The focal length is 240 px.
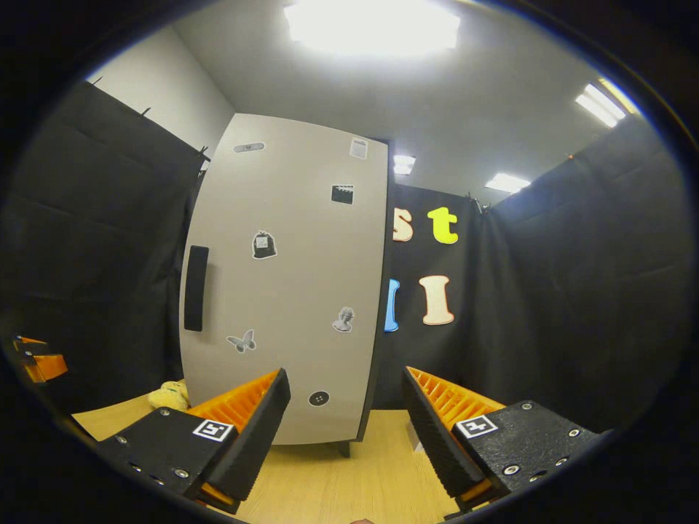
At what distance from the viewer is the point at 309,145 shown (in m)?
0.396

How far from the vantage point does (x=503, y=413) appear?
0.063 metres

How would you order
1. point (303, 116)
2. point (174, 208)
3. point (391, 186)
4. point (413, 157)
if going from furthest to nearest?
1. point (413, 157)
2. point (303, 116)
3. point (174, 208)
4. point (391, 186)

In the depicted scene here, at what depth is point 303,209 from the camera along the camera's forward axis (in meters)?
0.394

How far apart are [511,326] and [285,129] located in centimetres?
116.6

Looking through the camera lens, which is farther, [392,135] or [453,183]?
[453,183]

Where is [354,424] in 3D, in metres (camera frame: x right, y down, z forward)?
(0.014, 0.392, 0.381)

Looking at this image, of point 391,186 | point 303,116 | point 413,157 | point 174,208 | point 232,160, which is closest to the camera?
point 232,160

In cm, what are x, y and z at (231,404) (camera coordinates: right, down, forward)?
(-6.1, 8.3, 8.7)

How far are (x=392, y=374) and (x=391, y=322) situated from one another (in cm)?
30.2

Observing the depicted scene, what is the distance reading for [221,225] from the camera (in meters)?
0.339

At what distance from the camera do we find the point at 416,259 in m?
1.240

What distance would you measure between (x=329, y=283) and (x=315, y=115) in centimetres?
254.2

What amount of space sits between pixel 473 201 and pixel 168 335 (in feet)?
6.926

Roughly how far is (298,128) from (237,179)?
174 millimetres

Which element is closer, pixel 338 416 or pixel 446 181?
pixel 338 416

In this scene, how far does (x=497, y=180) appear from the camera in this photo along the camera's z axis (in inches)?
108.61

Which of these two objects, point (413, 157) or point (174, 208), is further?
point (413, 157)

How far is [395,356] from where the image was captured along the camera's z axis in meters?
1.035

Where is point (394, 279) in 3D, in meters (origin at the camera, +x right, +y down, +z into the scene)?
(0.233, 0.104, 1.190)

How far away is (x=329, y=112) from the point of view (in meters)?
2.014

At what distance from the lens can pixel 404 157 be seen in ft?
9.094

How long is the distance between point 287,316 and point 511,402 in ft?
3.253
